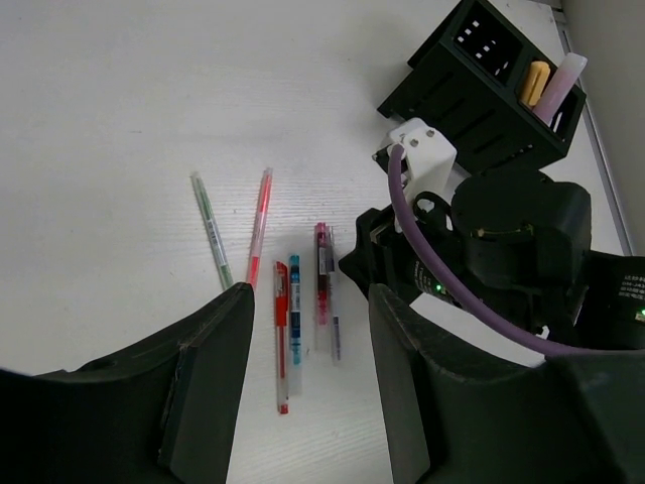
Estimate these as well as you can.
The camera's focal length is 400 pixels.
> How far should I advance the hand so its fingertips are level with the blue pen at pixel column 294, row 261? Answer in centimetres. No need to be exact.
17 centimetres.
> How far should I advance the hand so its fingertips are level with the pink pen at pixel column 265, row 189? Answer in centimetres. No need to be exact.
23 centimetres.
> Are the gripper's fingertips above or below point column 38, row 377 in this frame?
The gripper's fingertips appear above point column 38, row 377 in the frame.
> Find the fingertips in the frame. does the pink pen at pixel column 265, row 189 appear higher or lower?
The pink pen at pixel column 265, row 189 is higher in the frame.
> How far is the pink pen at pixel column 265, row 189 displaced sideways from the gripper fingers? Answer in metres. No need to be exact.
Best guess: 0.06 metres to the left.
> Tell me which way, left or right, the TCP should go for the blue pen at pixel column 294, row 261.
The blue pen at pixel column 294, row 261? left.
